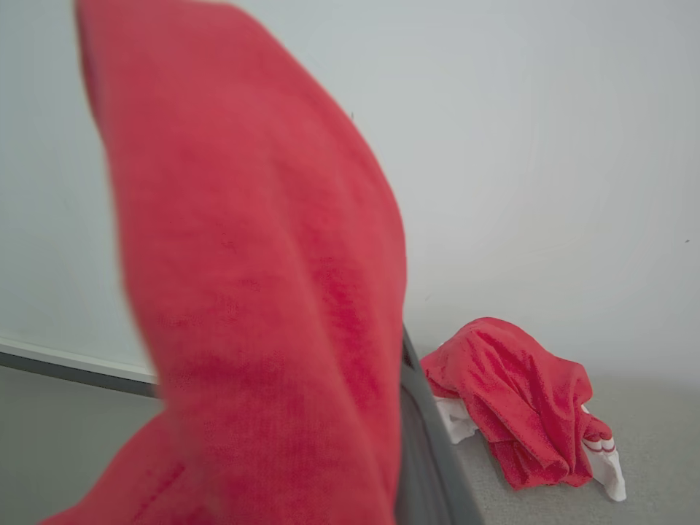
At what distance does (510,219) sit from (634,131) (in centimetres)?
19.9

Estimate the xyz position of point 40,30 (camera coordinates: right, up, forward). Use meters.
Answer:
(-0.420, 0.315, 0.505)

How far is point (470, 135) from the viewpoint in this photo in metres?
0.492

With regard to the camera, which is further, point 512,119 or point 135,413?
point 135,413

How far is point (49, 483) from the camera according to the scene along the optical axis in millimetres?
544

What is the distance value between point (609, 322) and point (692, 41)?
16.41 inches

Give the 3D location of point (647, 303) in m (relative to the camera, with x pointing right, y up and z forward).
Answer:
(0.501, -0.068, 0.548)

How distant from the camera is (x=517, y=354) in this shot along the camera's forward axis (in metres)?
0.303

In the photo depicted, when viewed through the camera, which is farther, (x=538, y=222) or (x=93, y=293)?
(x=93, y=293)

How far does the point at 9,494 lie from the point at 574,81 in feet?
3.310

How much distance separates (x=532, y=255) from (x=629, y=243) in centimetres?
15.0

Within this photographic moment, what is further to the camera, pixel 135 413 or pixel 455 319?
pixel 135 413

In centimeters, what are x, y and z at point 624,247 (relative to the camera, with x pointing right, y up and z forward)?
(42.9, 2.5, 52.0)

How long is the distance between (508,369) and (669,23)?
48.5 centimetres

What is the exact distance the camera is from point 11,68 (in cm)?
52.7

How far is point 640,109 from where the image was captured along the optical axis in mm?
452

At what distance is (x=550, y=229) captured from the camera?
1.723ft

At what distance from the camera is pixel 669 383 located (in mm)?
597

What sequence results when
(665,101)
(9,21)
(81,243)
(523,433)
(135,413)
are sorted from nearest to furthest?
(523,433) < (665,101) < (9,21) < (81,243) < (135,413)

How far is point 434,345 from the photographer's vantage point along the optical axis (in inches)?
24.43

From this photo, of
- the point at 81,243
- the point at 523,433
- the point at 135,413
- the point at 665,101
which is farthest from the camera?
the point at 135,413

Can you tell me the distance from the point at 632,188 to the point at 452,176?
26.7cm

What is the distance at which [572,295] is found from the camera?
560 millimetres
